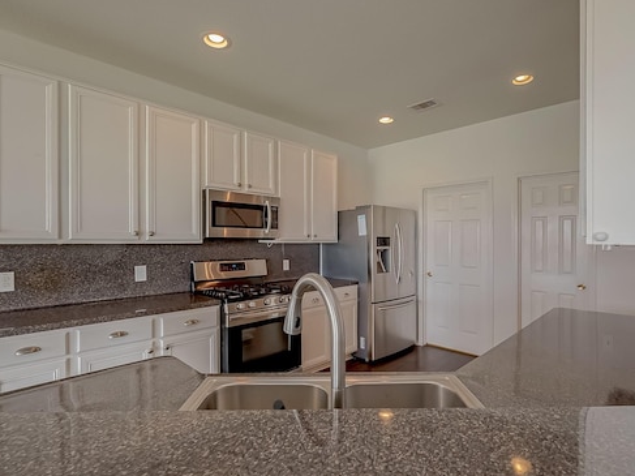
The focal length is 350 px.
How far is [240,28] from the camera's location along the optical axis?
214cm

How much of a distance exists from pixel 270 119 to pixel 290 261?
151cm

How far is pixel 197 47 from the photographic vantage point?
7.75 feet

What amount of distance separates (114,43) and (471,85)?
2.62 m

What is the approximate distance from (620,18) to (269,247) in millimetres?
3012

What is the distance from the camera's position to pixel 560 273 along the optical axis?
3136 millimetres

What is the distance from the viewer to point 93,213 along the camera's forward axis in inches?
90.5

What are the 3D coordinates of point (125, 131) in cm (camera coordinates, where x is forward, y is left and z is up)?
(243, 129, 72)

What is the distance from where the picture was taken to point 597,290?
9.51 feet

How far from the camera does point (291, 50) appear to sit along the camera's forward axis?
2363mm

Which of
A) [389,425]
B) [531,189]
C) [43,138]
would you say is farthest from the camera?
[531,189]

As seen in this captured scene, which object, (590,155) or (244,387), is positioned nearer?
(244,387)

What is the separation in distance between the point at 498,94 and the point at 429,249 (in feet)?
6.01

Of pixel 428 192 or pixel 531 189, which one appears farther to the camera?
pixel 428 192

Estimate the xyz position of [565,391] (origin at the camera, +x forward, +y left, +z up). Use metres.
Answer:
(0.96, -0.72, -0.45)

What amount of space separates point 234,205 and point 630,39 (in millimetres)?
2591

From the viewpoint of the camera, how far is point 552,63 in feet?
7.98

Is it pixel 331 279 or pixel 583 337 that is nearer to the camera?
pixel 583 337

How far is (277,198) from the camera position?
3302mm

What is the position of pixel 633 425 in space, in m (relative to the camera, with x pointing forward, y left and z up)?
(0.53, -0.51, -0.31)

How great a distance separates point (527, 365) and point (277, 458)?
42.7 inches

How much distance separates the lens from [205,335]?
2440 millimetres

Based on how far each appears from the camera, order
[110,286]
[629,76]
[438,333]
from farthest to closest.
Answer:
[438,333], [110,286], [629,76]
